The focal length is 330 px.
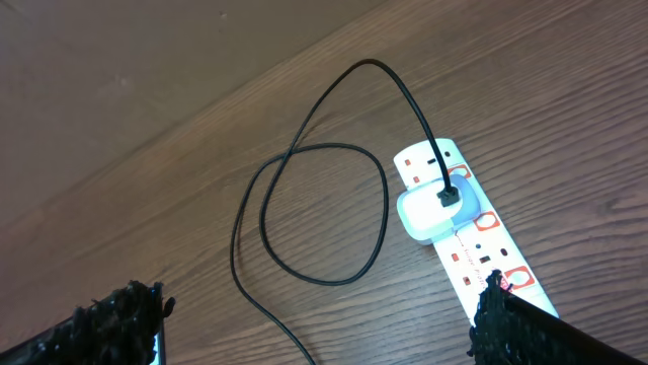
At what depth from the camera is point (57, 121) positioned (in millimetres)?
525

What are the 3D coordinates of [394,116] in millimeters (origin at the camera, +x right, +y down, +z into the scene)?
(92, -81, 412)

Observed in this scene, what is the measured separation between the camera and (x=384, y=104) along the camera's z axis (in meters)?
0.42

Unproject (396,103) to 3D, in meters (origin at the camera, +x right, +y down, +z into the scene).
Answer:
(0.096, -0.098, 0.416)

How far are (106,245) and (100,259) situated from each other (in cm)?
2.3

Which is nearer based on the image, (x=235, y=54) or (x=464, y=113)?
(x=464, y=113)

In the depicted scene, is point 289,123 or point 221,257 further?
point 289,123

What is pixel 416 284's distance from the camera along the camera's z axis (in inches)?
12.97

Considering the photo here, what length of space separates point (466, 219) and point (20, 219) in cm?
87.4

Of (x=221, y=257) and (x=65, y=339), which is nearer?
(x=65, y=339)

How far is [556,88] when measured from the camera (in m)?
0.34

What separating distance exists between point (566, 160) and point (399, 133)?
17.0cm

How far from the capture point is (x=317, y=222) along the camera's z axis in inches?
15.79

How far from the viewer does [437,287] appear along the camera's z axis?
1.053ft

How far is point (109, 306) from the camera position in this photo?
2.92 inches

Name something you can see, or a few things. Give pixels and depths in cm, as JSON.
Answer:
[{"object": "white adapter", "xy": [430, 207], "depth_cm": 29.4}, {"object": "small red switches", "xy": [484, 220], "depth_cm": 30.3}]

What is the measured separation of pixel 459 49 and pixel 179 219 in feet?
1.50

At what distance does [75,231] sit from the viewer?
601mm
